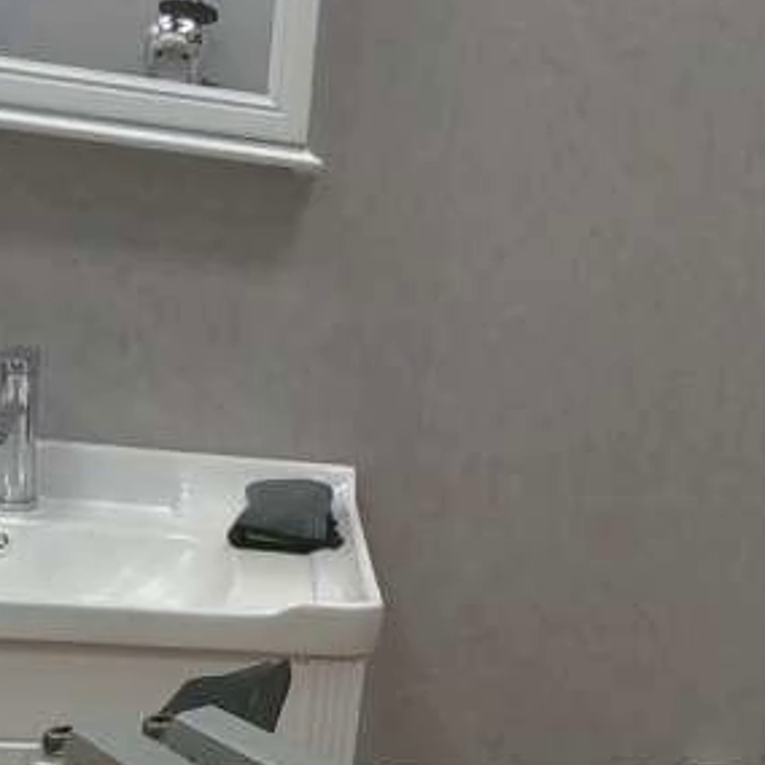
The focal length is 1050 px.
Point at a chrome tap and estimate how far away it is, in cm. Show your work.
Pixel: (9, 429)
Endpoints: (9, 510), (13, 346)
Apparent size = √((13 − 9)² + (510 − 346)²) = 164 px
Real size ≈ 19.1 cm
Depth = focal length × real size / apparent size = 1050 × 19.1 / 164 = 122.3 cm
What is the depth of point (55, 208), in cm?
122.0
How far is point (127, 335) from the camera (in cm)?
126.2
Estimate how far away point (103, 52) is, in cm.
113.3
